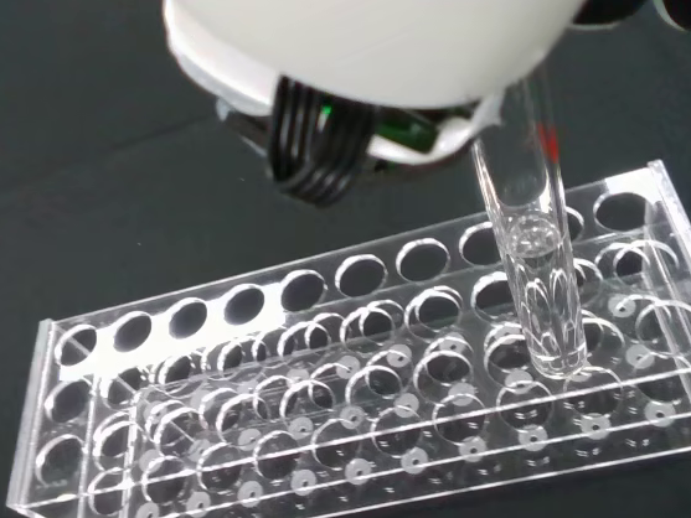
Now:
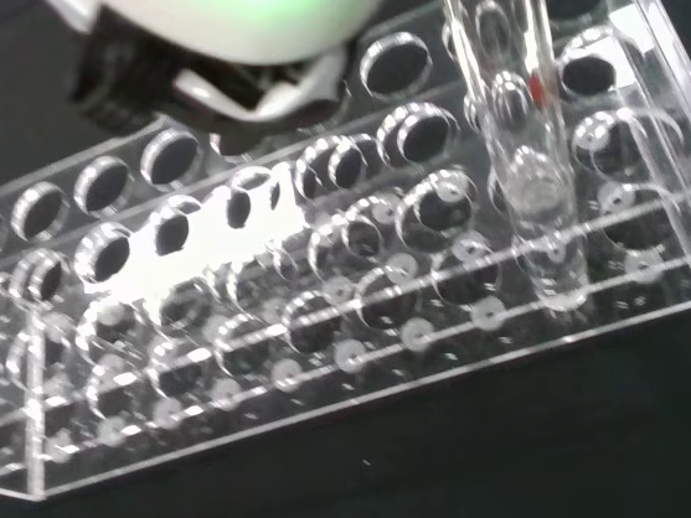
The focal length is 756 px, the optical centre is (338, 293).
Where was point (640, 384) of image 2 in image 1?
[654, 510]
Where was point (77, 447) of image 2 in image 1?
[162, 517]
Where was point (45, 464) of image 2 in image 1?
out of view
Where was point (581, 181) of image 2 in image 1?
[611, 341]
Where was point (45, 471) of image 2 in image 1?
out of view
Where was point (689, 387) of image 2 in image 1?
out of view
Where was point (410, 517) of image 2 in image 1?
out of view
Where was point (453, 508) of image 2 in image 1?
out of view
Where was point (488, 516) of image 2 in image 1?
out of view
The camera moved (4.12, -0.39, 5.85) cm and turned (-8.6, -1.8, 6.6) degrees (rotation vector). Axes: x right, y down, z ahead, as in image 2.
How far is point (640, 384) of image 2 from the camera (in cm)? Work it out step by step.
Same point in image 1: (654, 510)
Lens distortion: small
With the camera's turn undone = (654, 510) rotated by (8.6, 1.8, -6.6) degrees = (689, 356)
Parallax in x = 689 - 640 = 49 px
Pixels from centre = 689 - 338 = 351 px
Depth = (focal length * move right - pixels from centre * move ahead) / parallax = (756 * 4.12 - 351 * 5.85) / 49 = (3114.72 - 2053.35) / 49 = 1061.37 / 49 = 21.7 cm
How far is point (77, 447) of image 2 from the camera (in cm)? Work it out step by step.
Same point in image 1: (162, 517)
Lens distortion: small
With the camera's turn undone = (162, 517) rotated by (8.6, 1.8, -6.6) degrees = (212, 414)
Parallax in x = 212 - 77 = 135 px
Pixels from centre = 212 - 338 = -126 px
Depth = (focal length * move right - pixels from centre * move ahead) / parallax = (756 * 4.12 - (-126) * 5.85) / 135 = (3114.72 - (-737.1)) / 135 = 3851.82 / 135 = 28.5 cm
